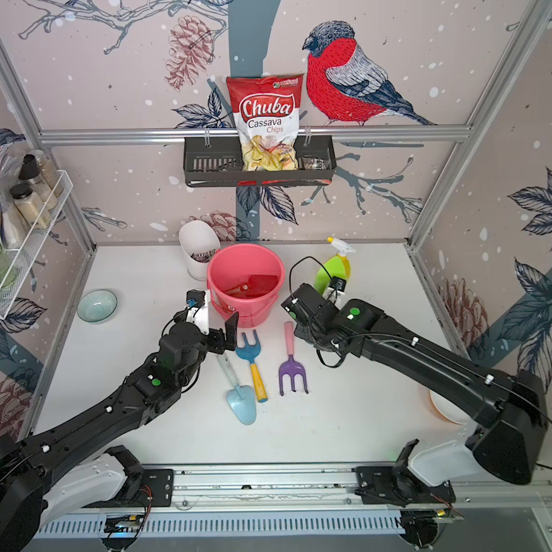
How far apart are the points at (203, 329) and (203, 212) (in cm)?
59.7
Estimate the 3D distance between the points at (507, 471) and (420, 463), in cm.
19.4
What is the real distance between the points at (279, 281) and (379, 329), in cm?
40.1
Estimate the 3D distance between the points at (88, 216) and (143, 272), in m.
0.286
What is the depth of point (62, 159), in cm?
101.2
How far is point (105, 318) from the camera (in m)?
0.976
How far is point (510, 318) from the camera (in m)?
0.854
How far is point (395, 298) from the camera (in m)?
1.086
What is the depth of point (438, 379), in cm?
46.2
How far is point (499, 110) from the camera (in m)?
0.879
